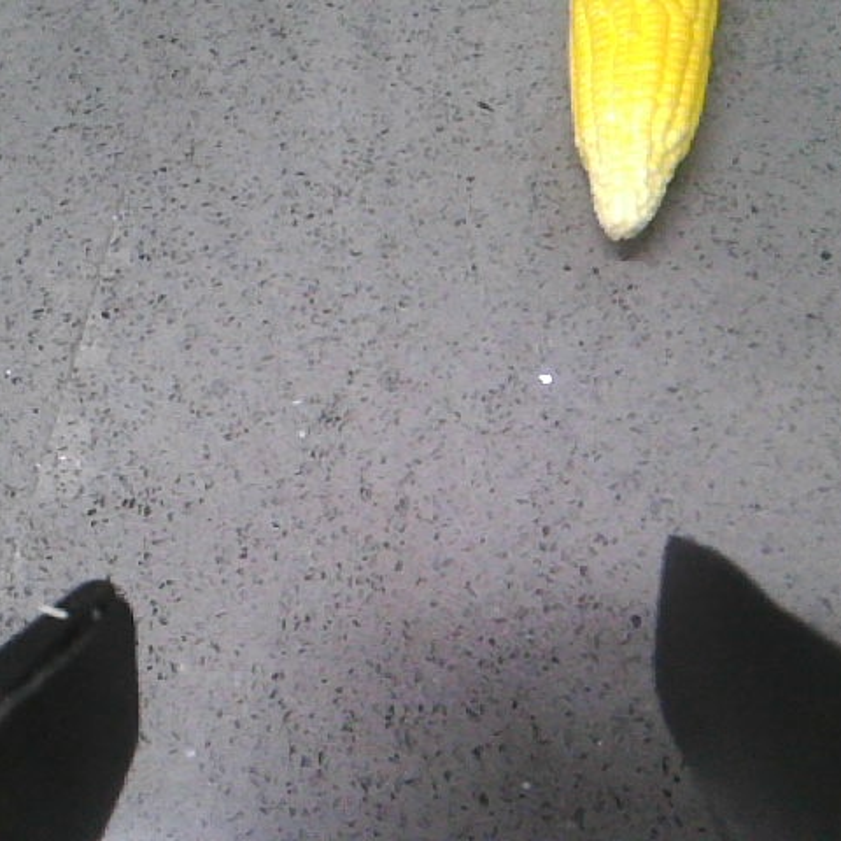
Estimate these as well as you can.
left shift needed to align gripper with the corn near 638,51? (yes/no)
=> No.
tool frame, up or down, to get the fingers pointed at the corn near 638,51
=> up
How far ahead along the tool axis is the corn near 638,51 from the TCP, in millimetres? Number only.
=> 198
